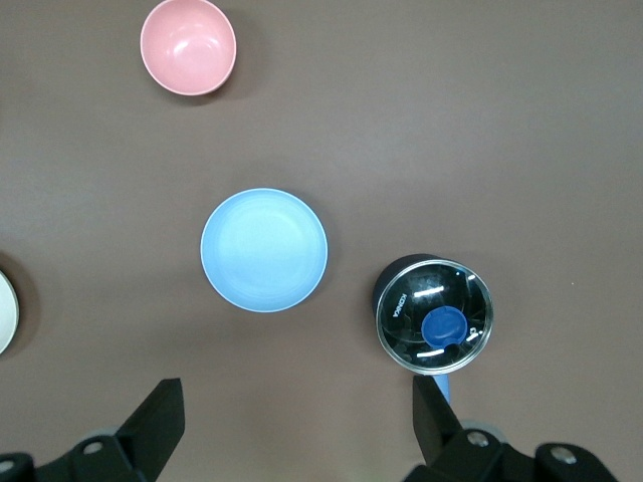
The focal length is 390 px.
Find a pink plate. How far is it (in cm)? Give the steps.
Location: (188, 42)
Edge pixels: (141, 47), (235, 47)
Size in pixels = 235 − 141 = 94 px
Physical size ≈ 13.7 cm
Distance = focal length × physical size / size in pixels = 390 × 13.7 / 94 = 56.8 cm
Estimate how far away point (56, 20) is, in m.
0.590
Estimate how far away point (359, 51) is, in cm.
60.0
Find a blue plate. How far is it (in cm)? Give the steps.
Location: (264, 246)
Edge pixels: (201, 250), (327, 250)
Size in pixels = 327 − 201 = 126 px
Physical size ≈ 19.8 cm
Distance = focal length × physical size / size in pixels = 390 × 19.8 / 126 = 61.3 cm
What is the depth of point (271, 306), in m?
0.631
